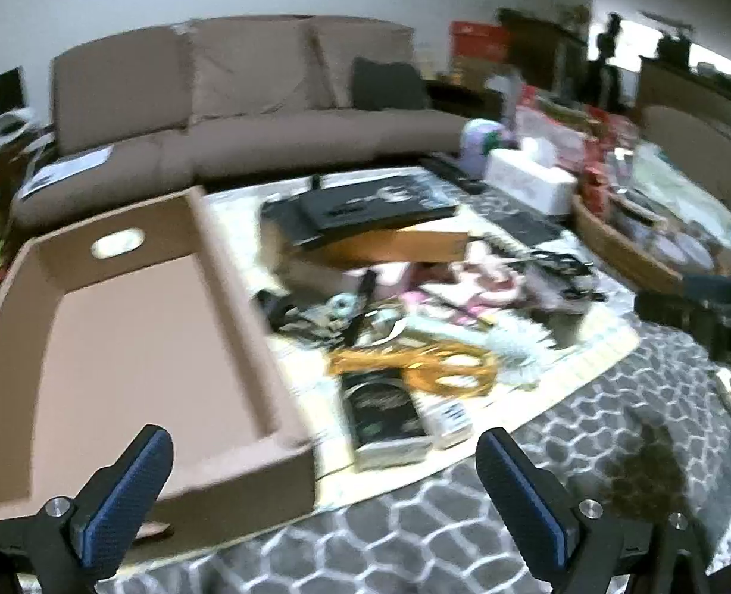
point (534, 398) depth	29.3 centimeters
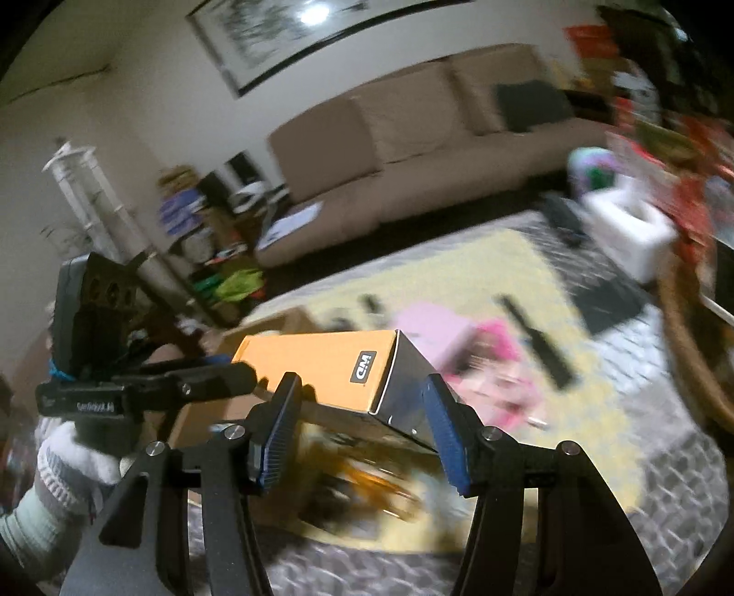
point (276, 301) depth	78.3 centimeters
